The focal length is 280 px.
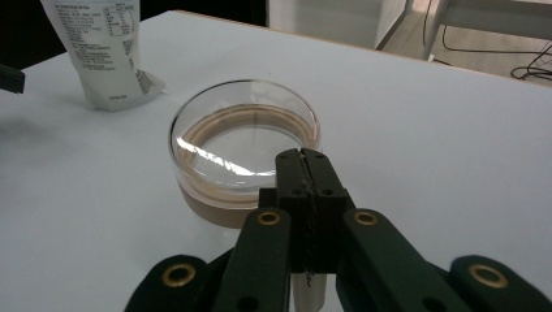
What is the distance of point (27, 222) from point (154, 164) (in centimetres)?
11.0

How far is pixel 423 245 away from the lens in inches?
8.18

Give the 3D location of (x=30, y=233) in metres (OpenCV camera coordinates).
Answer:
(-0.200, 0.064, 0.230)

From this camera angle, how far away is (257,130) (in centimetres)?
17.1

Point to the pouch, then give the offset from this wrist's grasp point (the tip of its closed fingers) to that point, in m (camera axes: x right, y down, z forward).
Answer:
(104,53), offset (-0.191, -0.115, 0.187)

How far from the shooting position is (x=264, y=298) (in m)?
0.048

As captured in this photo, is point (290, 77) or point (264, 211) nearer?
point (264, 211)

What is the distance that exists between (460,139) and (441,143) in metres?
0.021

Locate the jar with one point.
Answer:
[240, 144]

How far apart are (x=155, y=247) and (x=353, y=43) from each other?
179.6 cm

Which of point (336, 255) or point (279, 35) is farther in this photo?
point (279, 35)

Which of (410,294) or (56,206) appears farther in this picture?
(56,206)

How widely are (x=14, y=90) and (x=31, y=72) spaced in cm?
16.7

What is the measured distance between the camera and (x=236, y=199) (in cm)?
11.7

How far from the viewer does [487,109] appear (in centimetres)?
31.8

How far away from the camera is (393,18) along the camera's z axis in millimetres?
1901

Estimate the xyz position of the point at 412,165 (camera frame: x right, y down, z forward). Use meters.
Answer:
(0.127, 0.010, 0.263)

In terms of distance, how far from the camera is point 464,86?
1.158 feet

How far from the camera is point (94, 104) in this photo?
0.349 m
